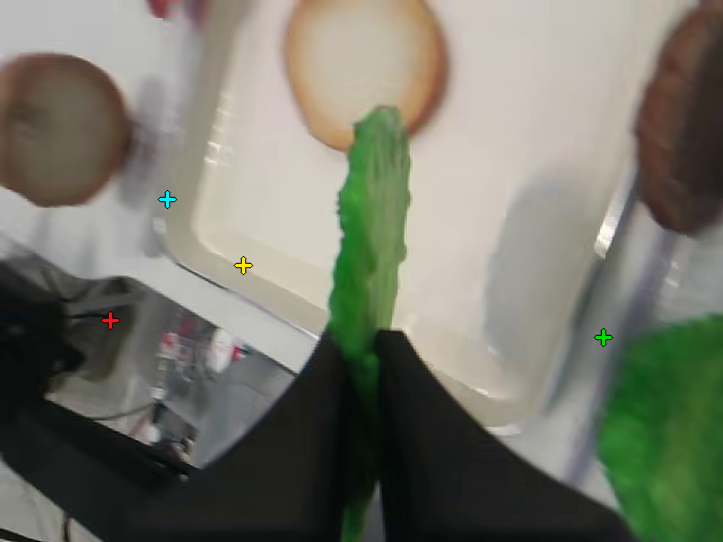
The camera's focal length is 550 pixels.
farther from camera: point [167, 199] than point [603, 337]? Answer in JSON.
{"answer": true}

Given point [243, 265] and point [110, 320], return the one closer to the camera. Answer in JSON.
{"answer": "point [243, 265]"}

